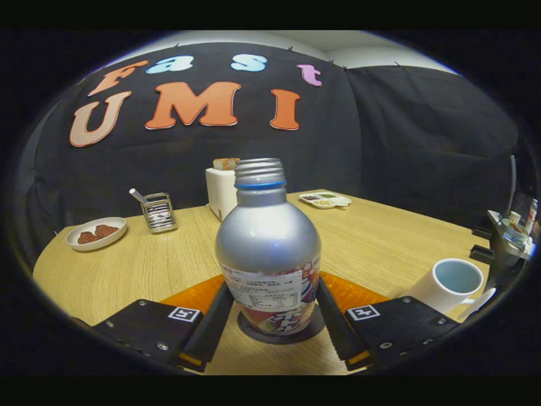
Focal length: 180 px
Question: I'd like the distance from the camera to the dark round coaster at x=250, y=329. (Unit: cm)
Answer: about 12.7 cm

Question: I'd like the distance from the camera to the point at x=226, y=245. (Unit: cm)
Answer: about 9.5 cm

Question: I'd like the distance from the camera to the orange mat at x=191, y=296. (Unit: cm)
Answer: about 9.4 cm

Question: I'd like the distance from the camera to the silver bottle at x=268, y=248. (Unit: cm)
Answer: about 8.9 cm

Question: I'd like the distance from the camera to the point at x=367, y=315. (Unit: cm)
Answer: about 6.4 cm

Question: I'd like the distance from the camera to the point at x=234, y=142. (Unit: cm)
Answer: about 55.0 cm

